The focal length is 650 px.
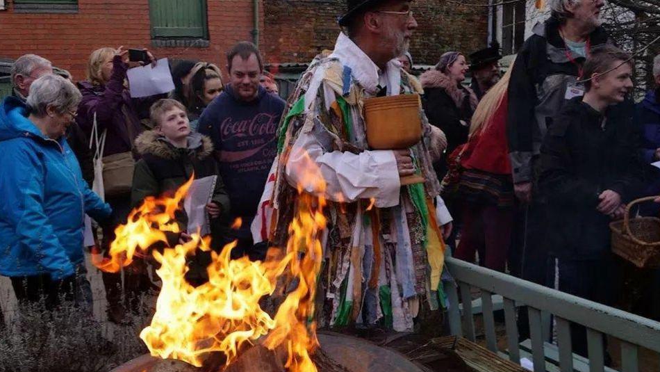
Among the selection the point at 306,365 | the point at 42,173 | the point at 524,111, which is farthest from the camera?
the point at 524,111

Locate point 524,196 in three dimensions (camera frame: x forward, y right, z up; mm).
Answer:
(4280, 1263, -68)

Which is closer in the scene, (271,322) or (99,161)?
(271,322)

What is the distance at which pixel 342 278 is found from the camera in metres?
2.82

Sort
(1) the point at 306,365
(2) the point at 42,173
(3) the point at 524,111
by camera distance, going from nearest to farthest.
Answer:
(1) the point at 306,365 → (2) the point at 42,173 → (3) the point at 524,111

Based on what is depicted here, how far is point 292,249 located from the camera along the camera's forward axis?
2.77 m

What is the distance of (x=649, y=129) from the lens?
16.1 ft

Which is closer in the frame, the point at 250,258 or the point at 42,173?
the point at 42,173

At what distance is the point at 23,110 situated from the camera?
12.4 ft

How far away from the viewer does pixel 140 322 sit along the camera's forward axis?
367 cm

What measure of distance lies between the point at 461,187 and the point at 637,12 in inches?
87.3

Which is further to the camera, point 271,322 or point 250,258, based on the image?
point 250,258

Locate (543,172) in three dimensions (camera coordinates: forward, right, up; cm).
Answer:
(396, 128, 8)

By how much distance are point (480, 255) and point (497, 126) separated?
1.35 metres

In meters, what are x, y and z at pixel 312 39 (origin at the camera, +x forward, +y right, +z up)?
(14.57, -0.40, 3.28)

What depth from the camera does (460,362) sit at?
99.0 inches

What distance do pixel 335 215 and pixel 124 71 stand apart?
9.25 feet

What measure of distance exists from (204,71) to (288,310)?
351 centimetres

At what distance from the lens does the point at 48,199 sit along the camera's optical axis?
3749 mm

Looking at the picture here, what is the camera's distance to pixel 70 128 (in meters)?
4.60

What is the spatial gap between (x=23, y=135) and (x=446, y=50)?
1185 centimetres

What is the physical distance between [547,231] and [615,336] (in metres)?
1.82

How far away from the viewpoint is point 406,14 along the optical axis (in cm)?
289
